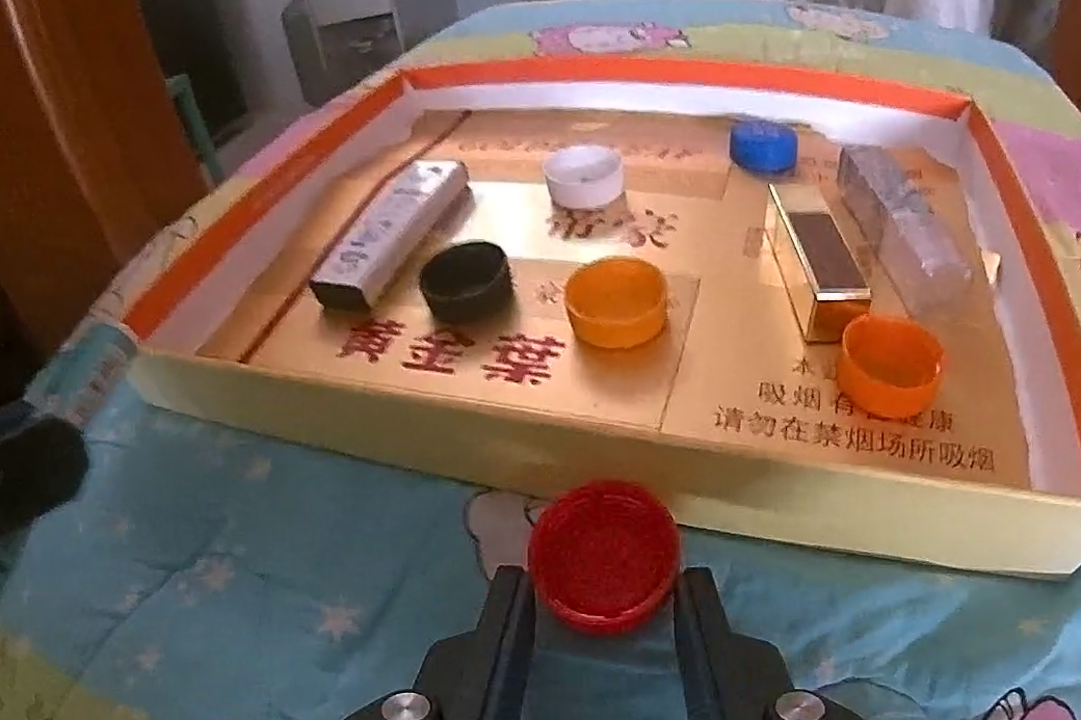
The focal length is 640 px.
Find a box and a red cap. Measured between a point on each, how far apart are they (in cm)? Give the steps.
Box: pixel (1048, 540), depth ≈ 11.2 cm
Red cap: pixel (606, 558), depth ≈ 12.8 cm
Difference in the image plane ≈ 9.5 cm
Depth difference = 12.8 − 11.2 = 1.6 cm
Distance = √(difference in the image plane² + depth difference²) = √(9.5² + 1.6²) = 9.6 cm
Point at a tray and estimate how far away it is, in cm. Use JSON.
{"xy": [933, 530], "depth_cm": 12.1}
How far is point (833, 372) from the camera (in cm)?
17.2
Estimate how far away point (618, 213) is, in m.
0.226
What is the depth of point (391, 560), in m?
0.146
